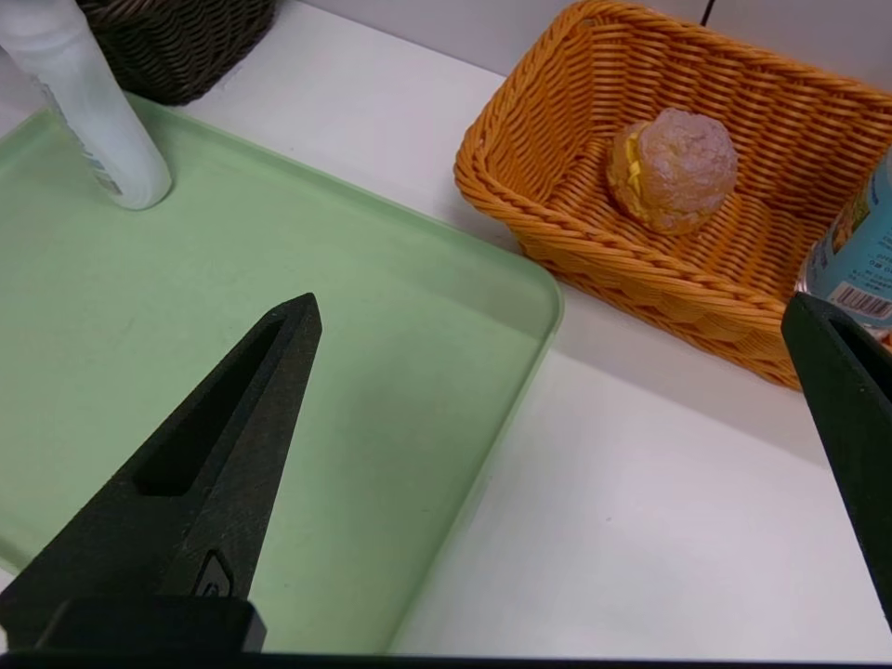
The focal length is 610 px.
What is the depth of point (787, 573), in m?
0.296
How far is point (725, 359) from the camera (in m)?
0.354
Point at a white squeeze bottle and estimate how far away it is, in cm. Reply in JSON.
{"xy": [80, 102], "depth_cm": 31.0}
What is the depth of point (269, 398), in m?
0.093
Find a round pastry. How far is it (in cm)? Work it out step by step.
Position in the image: (671, 170)
Endpoints: (616, 201), (734, 144)
Size in pixels = √((734 - 616)² + (201 - 144)²) = 131 px
True size ≈ 7.5 cm
Depth = focal length × true size / size in pixels = 610 × 7.5 / 131 = 34.9 cm
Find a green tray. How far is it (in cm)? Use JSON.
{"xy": [177, 308], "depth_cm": 34.6}
